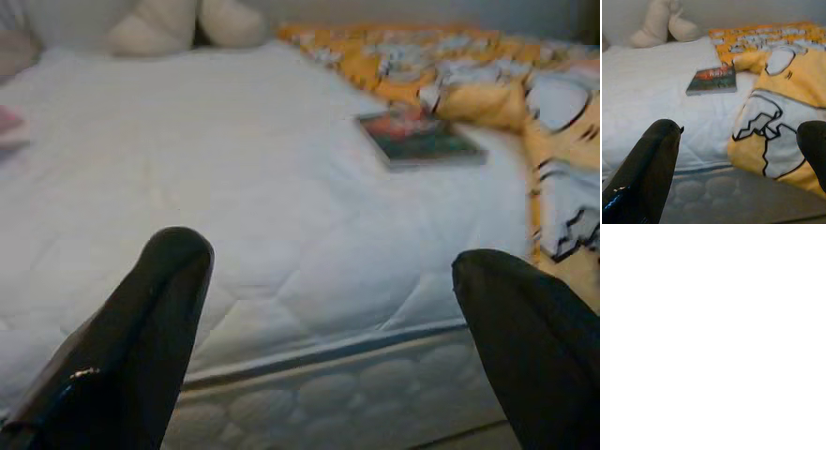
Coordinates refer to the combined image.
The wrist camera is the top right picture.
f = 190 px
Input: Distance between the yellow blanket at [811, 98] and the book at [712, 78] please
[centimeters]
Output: Just about 29.7 cm.
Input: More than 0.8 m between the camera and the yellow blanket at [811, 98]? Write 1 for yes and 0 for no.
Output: 0
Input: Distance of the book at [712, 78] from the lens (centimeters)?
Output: Somewhere near 59.8 cm.
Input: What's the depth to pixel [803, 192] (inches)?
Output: The camera is 17.5 in from pixel [803, 192].
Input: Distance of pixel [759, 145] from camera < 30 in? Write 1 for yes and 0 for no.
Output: 1
